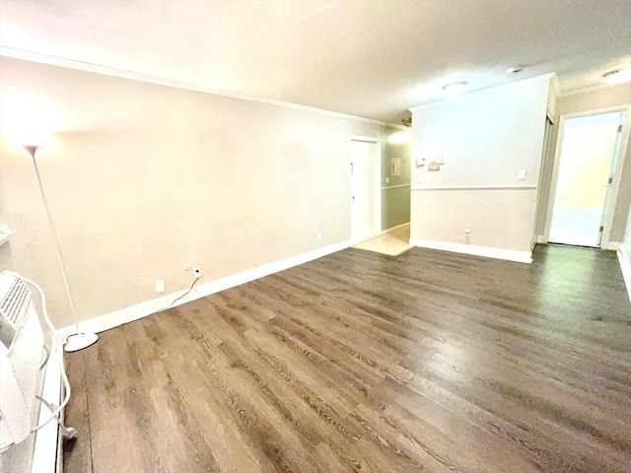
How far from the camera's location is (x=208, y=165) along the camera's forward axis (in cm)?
311

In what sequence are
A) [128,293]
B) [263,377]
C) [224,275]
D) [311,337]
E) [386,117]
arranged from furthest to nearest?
1. [386,117]
2. [224,275]
3. [128,293]
4. [311,337]
5. [263,377]

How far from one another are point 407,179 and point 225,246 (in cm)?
492

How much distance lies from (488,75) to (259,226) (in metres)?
3.42

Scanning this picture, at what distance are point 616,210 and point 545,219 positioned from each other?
0.79m

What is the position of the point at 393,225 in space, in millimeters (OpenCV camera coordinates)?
(1909, -276, 6289)

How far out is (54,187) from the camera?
2.24m

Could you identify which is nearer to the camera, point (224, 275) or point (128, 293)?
point (128, 293)

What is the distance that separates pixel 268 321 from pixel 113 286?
1.60 metres

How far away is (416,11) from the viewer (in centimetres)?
177

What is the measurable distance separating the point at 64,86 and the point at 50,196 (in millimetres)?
950

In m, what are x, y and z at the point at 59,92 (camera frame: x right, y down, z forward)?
(-2.17, -1.22, 2.19)

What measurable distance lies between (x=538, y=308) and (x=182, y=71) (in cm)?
415

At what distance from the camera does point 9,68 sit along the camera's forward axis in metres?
2.00

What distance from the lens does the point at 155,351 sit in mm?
2164

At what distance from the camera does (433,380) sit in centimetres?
170

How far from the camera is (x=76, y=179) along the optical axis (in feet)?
7.64

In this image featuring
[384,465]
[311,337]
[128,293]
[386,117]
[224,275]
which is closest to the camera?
[384,465]

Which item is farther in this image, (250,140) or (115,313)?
(250,140)

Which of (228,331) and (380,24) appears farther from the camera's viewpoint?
(228,331)

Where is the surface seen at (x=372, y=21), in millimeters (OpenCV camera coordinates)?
(409, -1556, 1865)

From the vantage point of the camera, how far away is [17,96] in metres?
2.04

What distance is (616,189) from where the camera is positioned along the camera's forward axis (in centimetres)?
377
